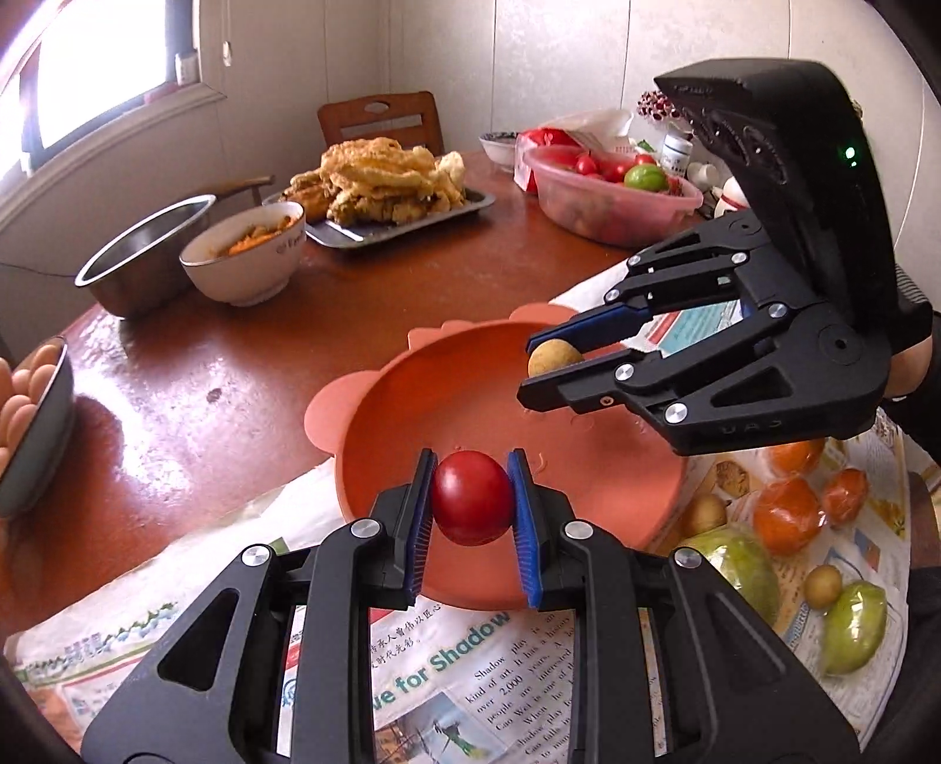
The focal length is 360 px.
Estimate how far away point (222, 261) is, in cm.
19.9
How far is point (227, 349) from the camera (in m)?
0.219
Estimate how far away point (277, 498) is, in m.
0.141
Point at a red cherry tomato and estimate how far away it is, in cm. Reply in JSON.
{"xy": [472, 498], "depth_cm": 9.8}
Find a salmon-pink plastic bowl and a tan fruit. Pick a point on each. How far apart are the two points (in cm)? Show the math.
Salmon-pink plastic bowl: pixel (412, 435), depth ~ 16.4 cm
Tan fruit: pixel (551, 359), depth ~ 15.1 cm
Offset in the image plane ~ 7.0 cm
Depth offset = 16.4 - 15.1 = 1.3 cm
Total distance = sqrt(offset in the image plane**2 + depth offset**2) = sqrt(7.0**2 + 1.3**2) = 7.1 cm
